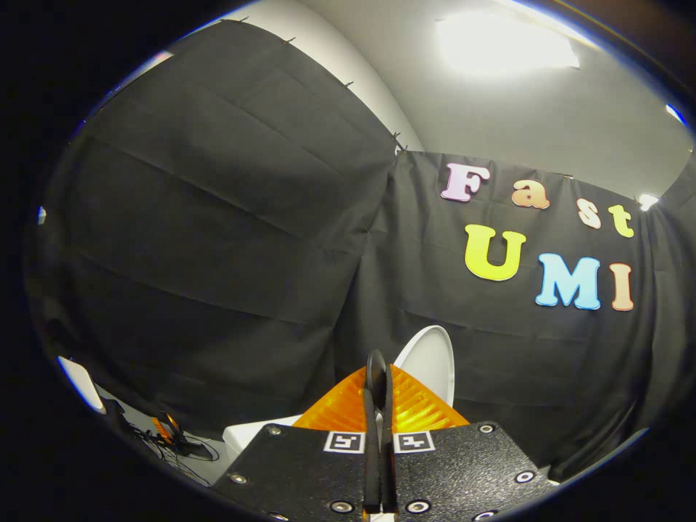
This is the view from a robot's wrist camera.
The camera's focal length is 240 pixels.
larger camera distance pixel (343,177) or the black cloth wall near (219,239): pixel (343,177)
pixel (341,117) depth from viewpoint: 94.1cm
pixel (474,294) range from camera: 85.4cm
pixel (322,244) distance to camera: 84.1cm
